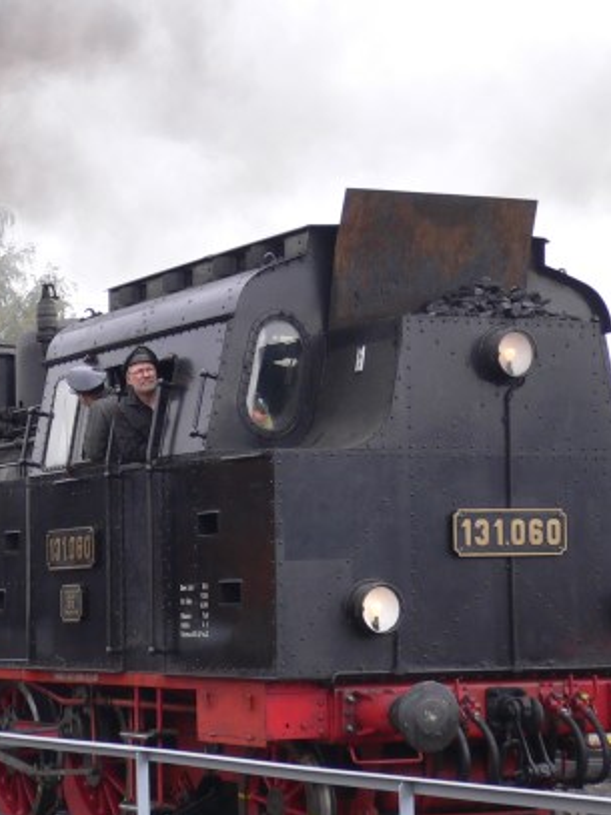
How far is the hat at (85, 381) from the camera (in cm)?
1569.1
